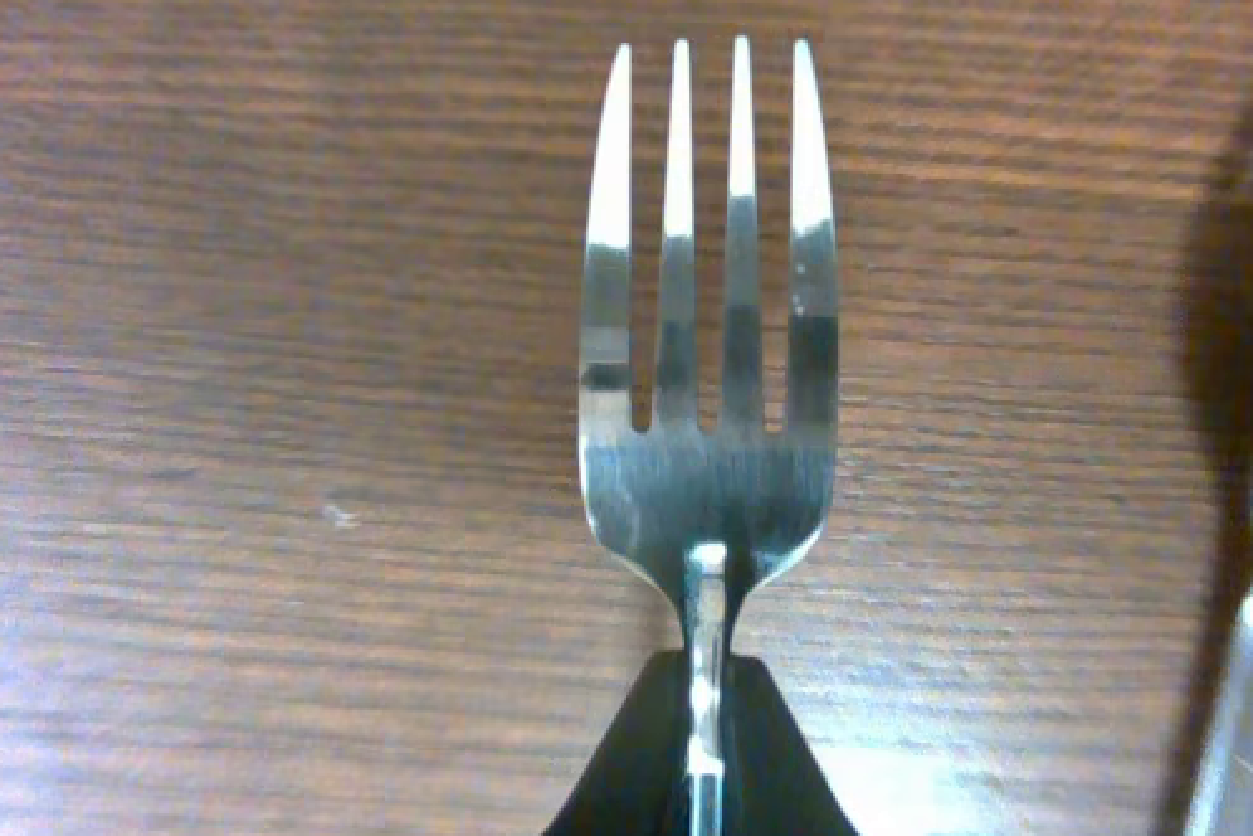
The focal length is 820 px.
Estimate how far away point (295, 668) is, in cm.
11.9
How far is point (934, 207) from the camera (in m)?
0.11
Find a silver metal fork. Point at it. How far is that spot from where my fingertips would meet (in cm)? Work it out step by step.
Where the fingertips would meet: pixel (697, 692), depth ≈ 9.5 cm
Silver metal fork: pixel (703, 499), depth ≈ 9.0 cm
Ahead = object depth - fingertip depth = 9.0 - 9.5 = -0.5 cm
Right of the fingertips ≈ 0.1 cm
Down from the fingertips ≈ -2.3 cm
Straight-line distance = sqrt(ahead^2 + right^2 + down^2) = sqrt((-0.5)^2 + 0.1^2 + (-2.3)^2) = 2.4 cm
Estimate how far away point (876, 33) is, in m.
0.11
